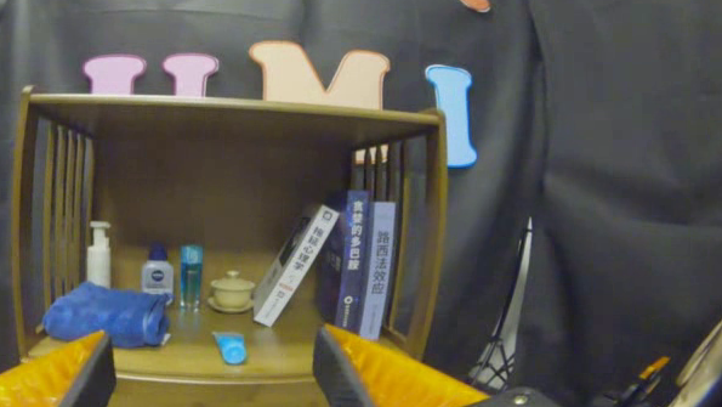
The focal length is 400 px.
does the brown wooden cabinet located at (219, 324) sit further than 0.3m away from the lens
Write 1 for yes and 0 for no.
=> 1
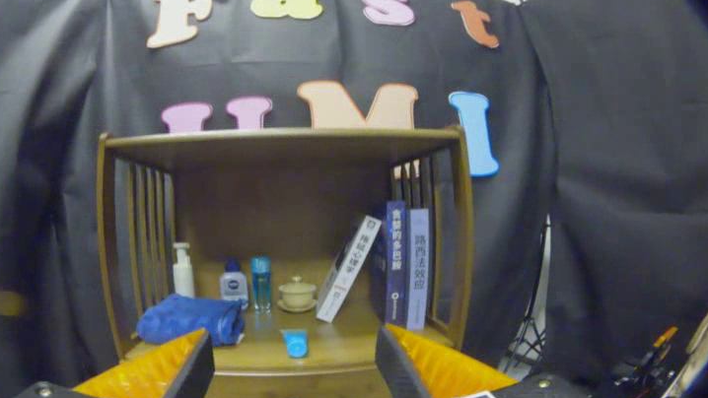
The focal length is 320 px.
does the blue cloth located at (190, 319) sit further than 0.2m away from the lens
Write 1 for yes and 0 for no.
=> 1
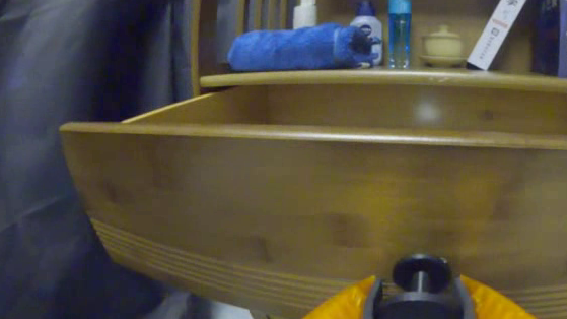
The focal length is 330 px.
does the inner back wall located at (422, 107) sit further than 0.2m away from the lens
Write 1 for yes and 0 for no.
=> 1
